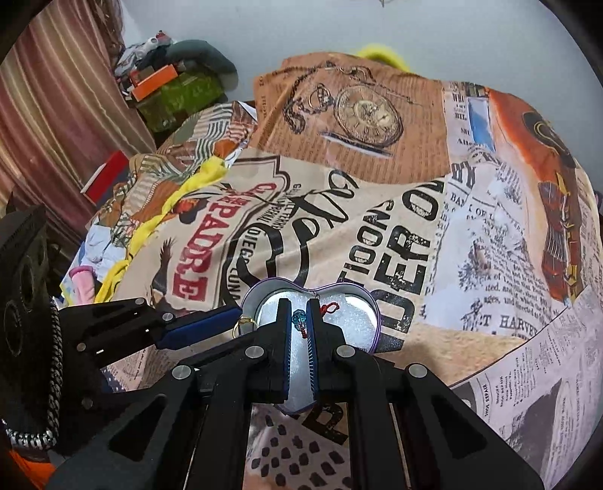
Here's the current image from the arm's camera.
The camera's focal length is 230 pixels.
the spot at (311,85) depth (from camera): 13.3 inches
estimated depth of the spot at (412,305): 6.4 inches
distance from the spot at (401,205) to the spot at (311,85): 11.6 inches
depth at the spot at (401,205): 7.9 inches
depth reading for the spot at (464,372): 4.2 inches
line length the spot at (172,222) to the spot at (464,372): 12.8 inches
depth excess of the spot at (172,222) over the spot at (233,366): 7.4 inches
